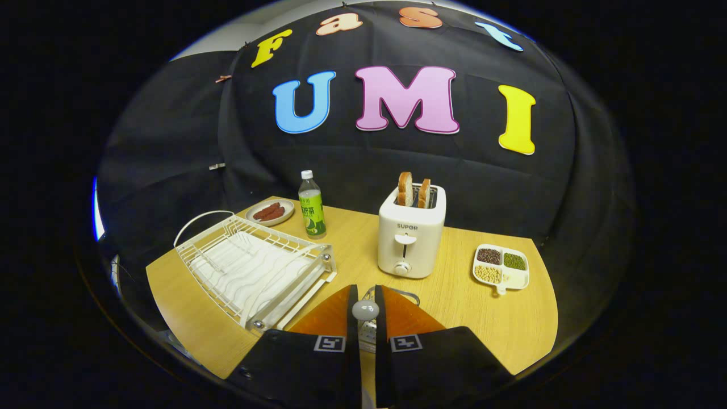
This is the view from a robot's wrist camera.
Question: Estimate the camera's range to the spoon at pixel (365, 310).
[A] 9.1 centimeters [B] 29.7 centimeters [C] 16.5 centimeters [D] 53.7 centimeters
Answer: A

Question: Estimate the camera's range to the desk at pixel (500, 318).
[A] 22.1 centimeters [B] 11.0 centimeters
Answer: A

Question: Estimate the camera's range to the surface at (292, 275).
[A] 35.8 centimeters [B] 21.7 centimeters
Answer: A

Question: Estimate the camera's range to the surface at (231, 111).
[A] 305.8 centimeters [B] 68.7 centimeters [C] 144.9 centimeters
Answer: B

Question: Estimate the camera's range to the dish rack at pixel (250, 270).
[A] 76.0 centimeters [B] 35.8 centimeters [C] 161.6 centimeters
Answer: B

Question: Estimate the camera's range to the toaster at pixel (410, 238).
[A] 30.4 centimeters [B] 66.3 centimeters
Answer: A

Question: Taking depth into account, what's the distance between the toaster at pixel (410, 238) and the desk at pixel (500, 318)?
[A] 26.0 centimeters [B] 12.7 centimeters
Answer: A

